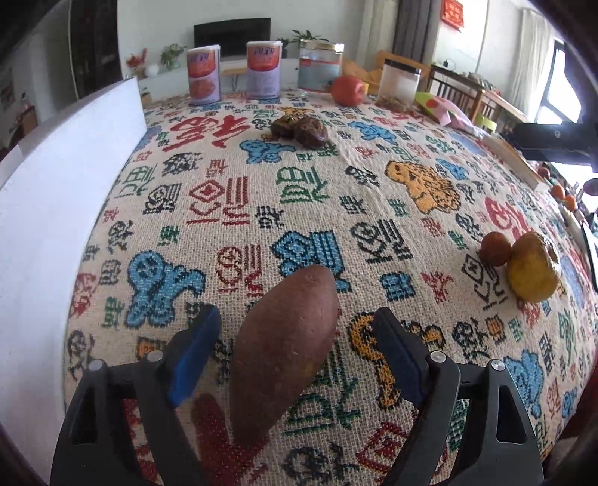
In this image, the depth of the spot at pixel (202, 166) is roughly 0.208 meters.
The camera sees the spot at pixel (474, 122) at a depth of 1.294 meters.
Checking the spot at pixel (246, 139) against the spot at pixel (418, 95), the farther from the camera turns out to be the spot at pixel (418, 95).
The camera's distance to the spot at pixel (427, 299) comes out to 0.129 meters.
Of the spot at pixel (412, 167) and the spot at pixel (379, 365), the more distant from the viewpoint is the spot at pixel (412, 167).
